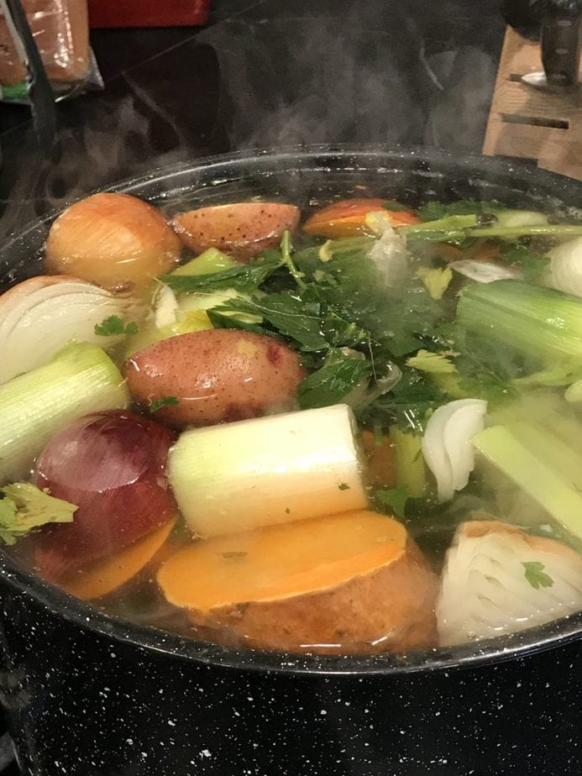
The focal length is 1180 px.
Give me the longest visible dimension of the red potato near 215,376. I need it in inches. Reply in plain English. Probably 2.9 inches.
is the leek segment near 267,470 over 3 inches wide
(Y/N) N
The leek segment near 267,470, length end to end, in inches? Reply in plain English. About 2.9 inches.
